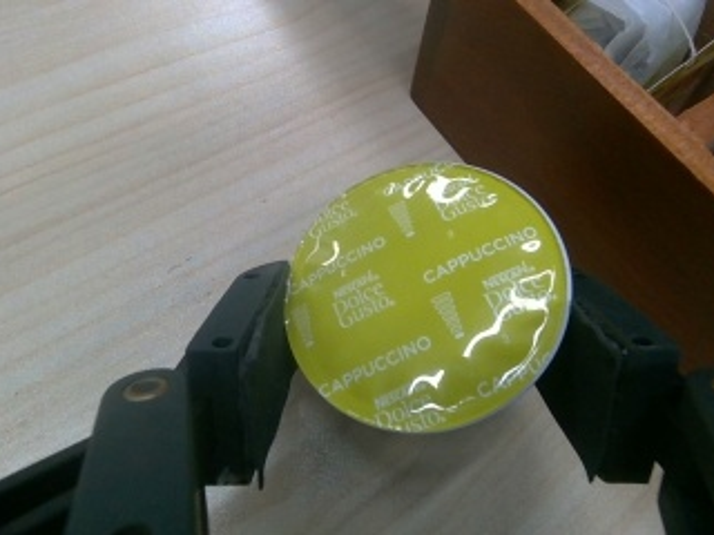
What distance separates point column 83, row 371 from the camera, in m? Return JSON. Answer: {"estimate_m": 0.113}
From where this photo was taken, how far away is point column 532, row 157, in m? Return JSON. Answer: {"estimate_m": 0.119}
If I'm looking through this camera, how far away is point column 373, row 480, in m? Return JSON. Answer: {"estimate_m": 0.109}
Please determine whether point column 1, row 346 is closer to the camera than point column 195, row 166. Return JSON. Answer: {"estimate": true}
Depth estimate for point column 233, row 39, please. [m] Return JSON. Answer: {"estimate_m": 0.156}
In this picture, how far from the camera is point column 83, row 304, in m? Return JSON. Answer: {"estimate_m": 0.119}
